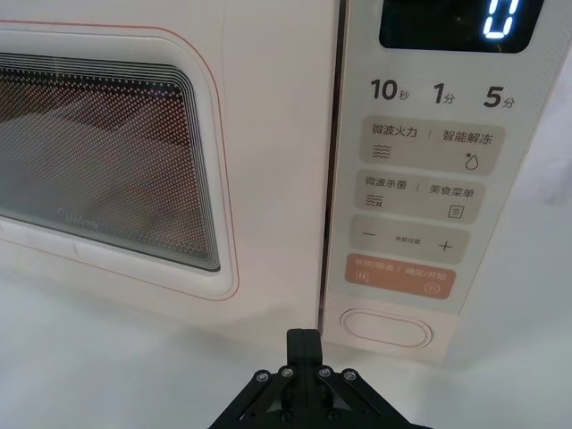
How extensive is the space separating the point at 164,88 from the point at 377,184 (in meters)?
0.105

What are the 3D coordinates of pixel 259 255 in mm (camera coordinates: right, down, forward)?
(-14, 20, 187)

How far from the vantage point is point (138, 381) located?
0.240 metres

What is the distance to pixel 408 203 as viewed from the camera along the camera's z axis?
17.0 cm

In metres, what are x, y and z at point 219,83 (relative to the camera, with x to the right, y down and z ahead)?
(-0.026, -0.052, 0.138)

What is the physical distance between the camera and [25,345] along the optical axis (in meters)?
0.262

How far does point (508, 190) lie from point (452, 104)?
48mm

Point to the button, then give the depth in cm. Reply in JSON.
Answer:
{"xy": [386, 328], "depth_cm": 22.2}

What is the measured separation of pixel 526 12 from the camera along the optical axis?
120 millimetres

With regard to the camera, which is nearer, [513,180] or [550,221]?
[513,180]

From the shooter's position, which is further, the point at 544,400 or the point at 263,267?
the point at 544,400

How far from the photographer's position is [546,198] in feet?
1.404

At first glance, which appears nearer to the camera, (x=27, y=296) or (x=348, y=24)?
(x=348, y=24)

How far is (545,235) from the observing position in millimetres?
367

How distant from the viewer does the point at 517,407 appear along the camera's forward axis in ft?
0.738

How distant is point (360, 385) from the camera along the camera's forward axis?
13.2 centimetres

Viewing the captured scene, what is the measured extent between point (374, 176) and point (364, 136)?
0.021 m

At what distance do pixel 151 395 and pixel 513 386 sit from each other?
0.799 feet
